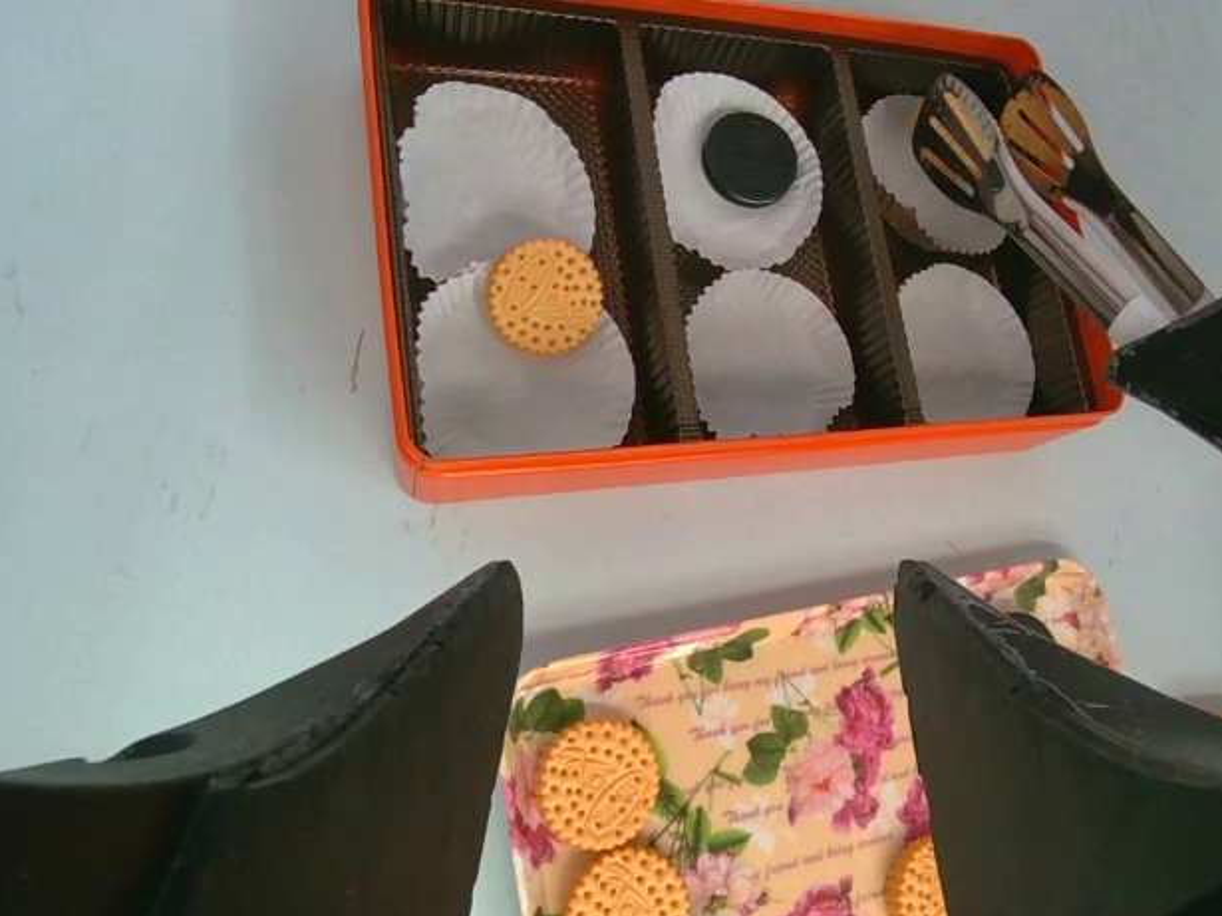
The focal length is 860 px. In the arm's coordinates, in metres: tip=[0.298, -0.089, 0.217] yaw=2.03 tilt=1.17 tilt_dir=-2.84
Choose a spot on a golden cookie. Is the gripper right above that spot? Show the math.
Golden cookie: at (626, 909)
Where the gripper would land: (533, 651)
Gap right in the picture ≈ 0.038 m
Gap up in the picture ≈ -0.093 m
Picture right, in the arm's axes = (cos(yaw), sin(yaw)) = (cos(2.03), sin(2.03)) = (-0.443, 0.896)
Picture up, in the arm's axes = (-sin(yaw), cos(yaw)) = (-0.896, -0.443)
Move = gap right × picture right + gap up × picture up = 0.038 × (-0.443, 0.896) + (-0.093) × (-0.896, -0.443) = (0.066, 0.075) m
Target = tip + move = (0.298, -0.089) + (0.066, 0.075) = (0.364, -0.014) m
Length of the move = √(0.066² + 0.075²) = 0.100 m
Lined up (within 0.02 m)? 0.100 ≥ 0.02, so no
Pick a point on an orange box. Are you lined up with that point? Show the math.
Orange box: at (440, 477)
Where the gripper would land: (533, 651)
Gap right in the picture ≈ -0.042 m
Gap up in the picture ≈ 0.055 m
Picture right, in the arm's axes = (cos(yaw), sin(yaw)) = (cos(2.03), sin(2.03)) = (-0.443, 0.896)
Picture up, in the arm's axes = (-sin(yaw), cos(yaw)) = (-0.896, -0.443)
Move = gap right × picture right + gap up × picture up = -0.042 × (-0.443, 0.896) + 0.055 × (-0.896, -0.443) = (-0.031, -0.062) m
Target = tip + move = (0.298, -0.089) + (-0.031, -0.062) = (0.267, -0.151) m
Length of the move = √((-0.031)² + (-0.062)²) = 0.069 m
Lined up (within 0.02 m)? 0.069 ≥ 0.02, so no
